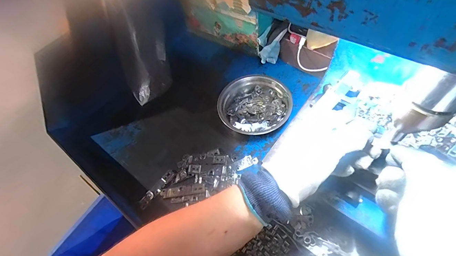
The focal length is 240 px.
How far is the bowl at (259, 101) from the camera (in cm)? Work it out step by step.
Edges: (216, 105), (293, 105)
True span ≈ 16.2 cm
Apparent span = 293 - 216 = 77 px
Depth = focal length · true span / apparent span = 240 · 16.2 / 77 = 50.5 cm
